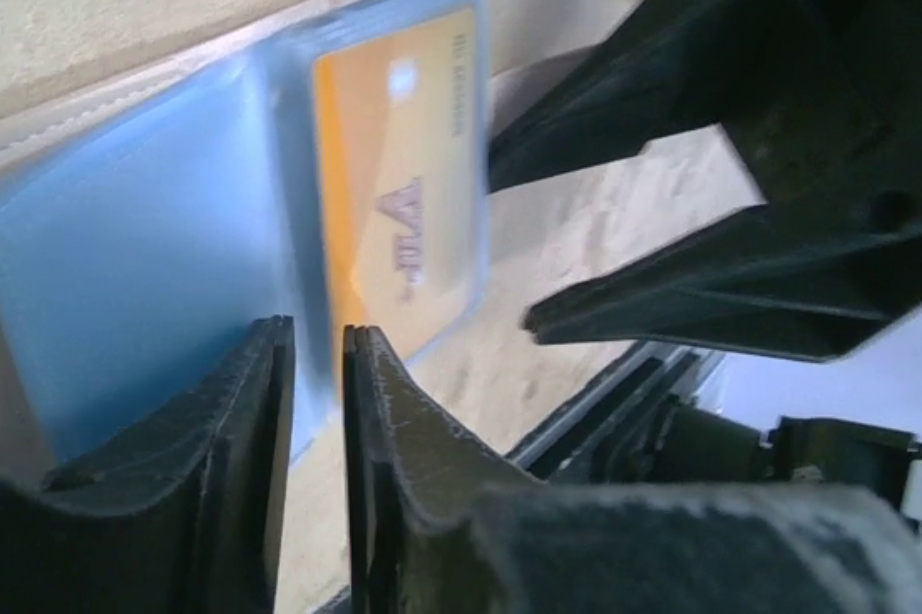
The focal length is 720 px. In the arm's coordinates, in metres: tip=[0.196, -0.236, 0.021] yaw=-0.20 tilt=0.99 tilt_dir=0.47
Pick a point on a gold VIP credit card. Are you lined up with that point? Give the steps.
Gold VIP credit card: at (395, 86)
Going straight down, the gripper lands at: (259, 313)
Gap right in the image ≈ 0.033 m
Gap up in the image ≈ 0.048 m
Image right, in the arm's axes = (cos(yaw), sin(yaw)) = (cos(-0.20), sin(-0.20)) = (0.980, -0.199)
Image up, in the arm's axes = (-sin(yaw), cos(yaw)) = (0.199, 0.980)
Move = gap right * image right + gap up * image up = 0.033 * (0.980, -0.199) + 0.048 * (0.199, 0.980) = (0.042, 0.040) m
New position = tip + move = (0.196, -0.236) + (0.042, 0.040) = (0.238, -0.196) m
Distance to move = sqrt(0.042^2 + 0.040^2) = 0.058 m
Lined up (within 0.02 m)? 0.058 >= 0.02, so no
